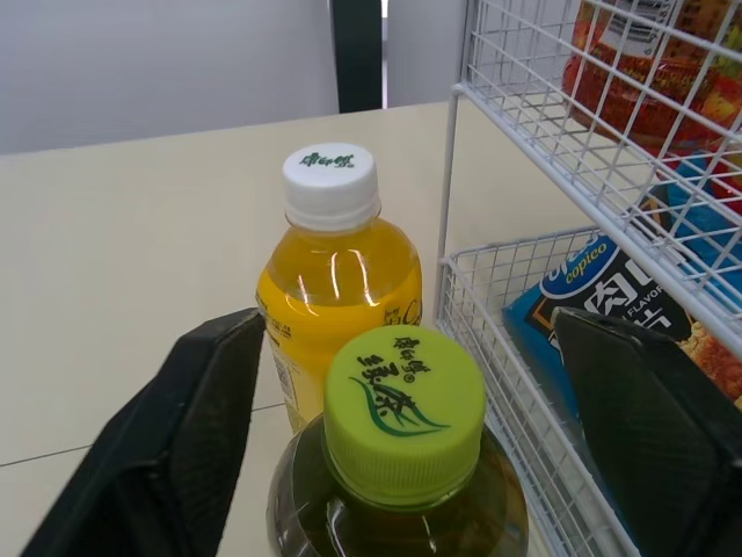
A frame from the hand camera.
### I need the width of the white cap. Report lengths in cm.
2.8

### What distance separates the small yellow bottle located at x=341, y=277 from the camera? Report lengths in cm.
14.6

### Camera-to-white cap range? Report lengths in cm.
13.3

